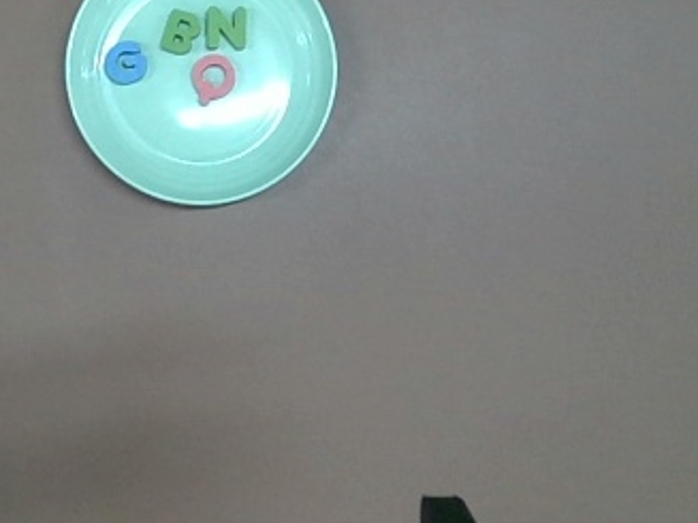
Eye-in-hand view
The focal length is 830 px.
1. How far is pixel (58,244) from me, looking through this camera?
Approx. 23.7 inches
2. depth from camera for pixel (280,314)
Approx. 24.8 inches
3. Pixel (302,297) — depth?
Approx. 24.9 inches
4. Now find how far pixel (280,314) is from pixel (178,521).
Approx. 6.9 inches
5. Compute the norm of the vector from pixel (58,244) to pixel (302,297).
Approx. 7.4 inches
